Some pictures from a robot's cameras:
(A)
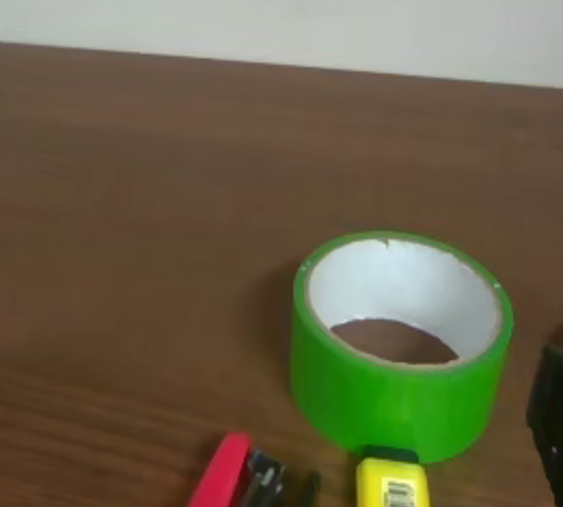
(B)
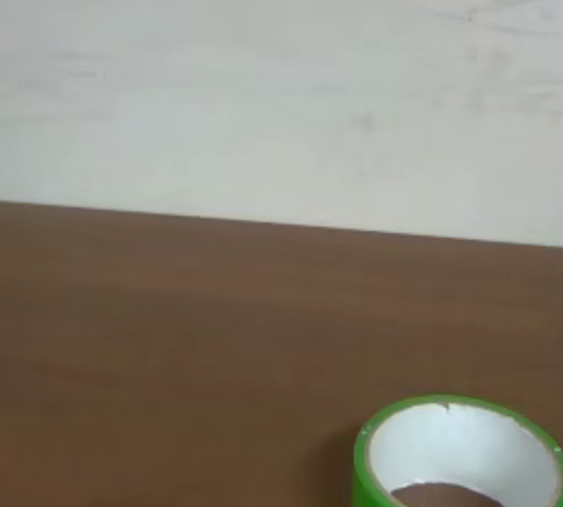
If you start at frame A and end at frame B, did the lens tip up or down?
up
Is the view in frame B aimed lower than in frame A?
no
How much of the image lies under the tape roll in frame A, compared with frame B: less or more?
more
